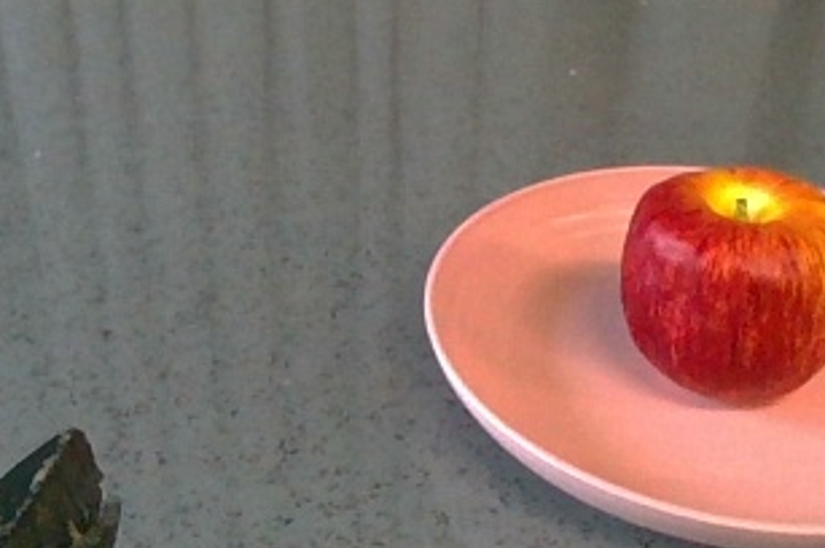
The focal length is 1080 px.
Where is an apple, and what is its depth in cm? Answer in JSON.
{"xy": [737, 256], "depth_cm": 30.3}
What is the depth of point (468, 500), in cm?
30.4
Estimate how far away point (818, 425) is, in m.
0.33
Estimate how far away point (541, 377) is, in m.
0.35
